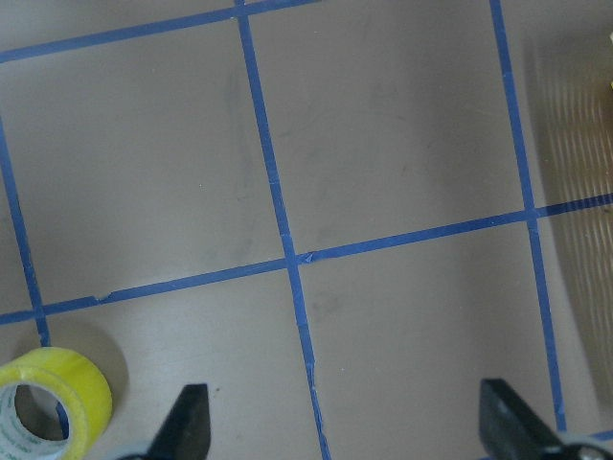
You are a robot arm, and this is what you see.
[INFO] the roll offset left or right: left: 24 cm
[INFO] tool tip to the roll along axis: 22 cm
